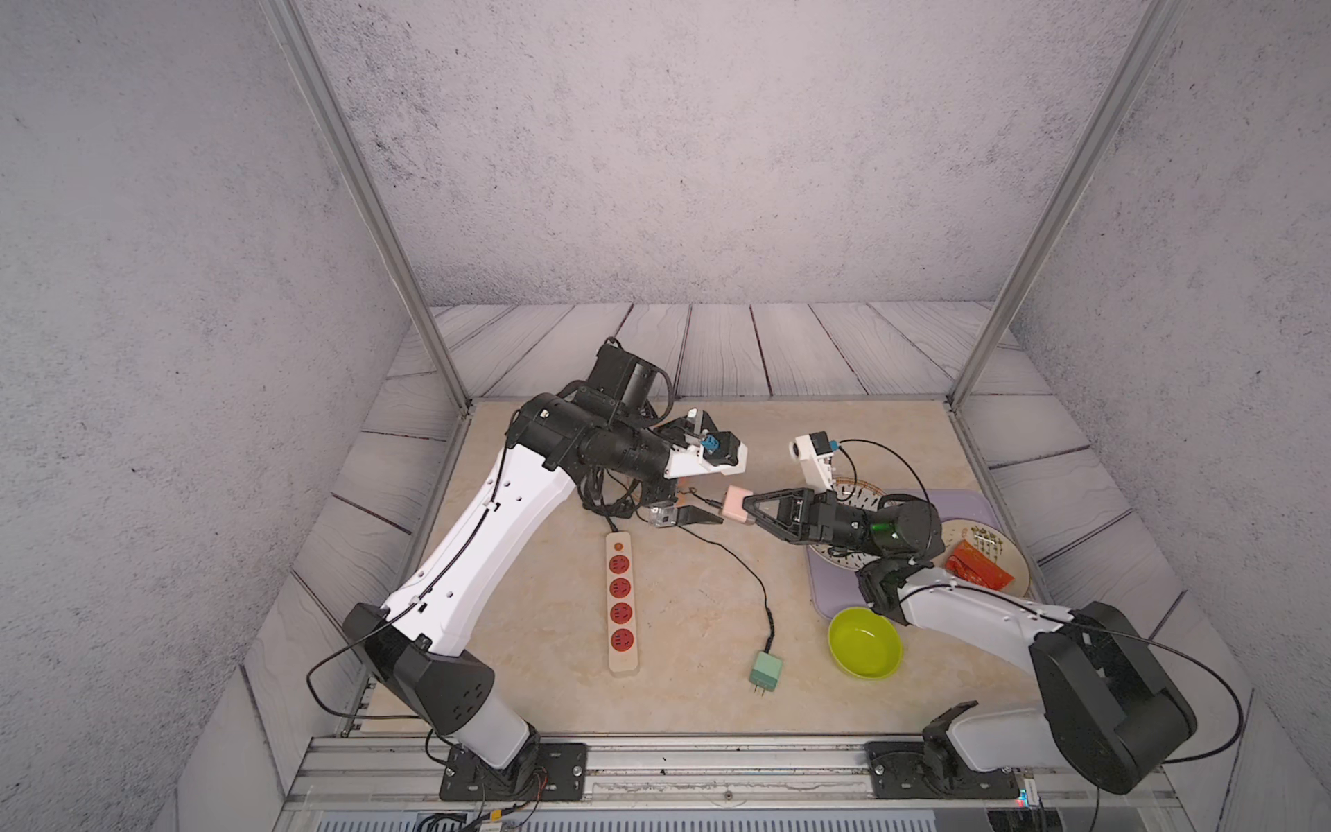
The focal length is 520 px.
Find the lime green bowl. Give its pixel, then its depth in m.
(866, 645), 0.866 m
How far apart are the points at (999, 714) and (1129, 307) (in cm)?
63.5
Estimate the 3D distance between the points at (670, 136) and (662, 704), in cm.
90.0
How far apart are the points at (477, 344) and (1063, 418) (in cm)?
116.5
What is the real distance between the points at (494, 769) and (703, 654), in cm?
35.0
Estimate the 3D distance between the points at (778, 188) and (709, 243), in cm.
15.3
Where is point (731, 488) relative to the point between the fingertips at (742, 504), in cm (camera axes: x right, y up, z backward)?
-1.4, 2.0, -0.3
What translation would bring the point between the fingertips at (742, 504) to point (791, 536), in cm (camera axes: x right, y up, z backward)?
5.7, -3.8, 1.7
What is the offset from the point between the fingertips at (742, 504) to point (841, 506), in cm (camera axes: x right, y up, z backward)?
12.7, -0.4, -1.0
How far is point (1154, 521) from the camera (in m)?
0.754
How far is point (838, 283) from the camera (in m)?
1.042
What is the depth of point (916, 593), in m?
0.605
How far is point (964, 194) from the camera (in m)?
0.915
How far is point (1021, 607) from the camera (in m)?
0.514
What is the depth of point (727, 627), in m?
0.891
